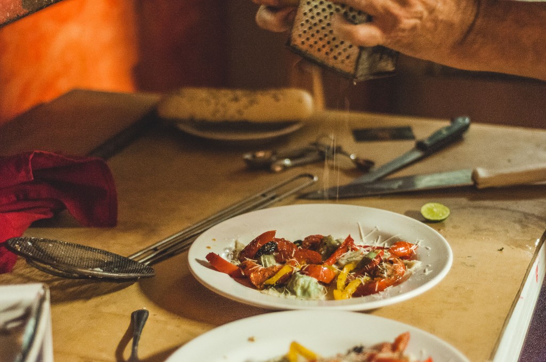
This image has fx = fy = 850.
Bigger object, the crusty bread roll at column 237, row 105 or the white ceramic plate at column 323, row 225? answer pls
the white ceramic plate
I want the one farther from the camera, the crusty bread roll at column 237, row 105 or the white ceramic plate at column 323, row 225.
the crusty bread roll
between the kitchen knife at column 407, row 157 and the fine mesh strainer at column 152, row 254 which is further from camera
the kitchen knife
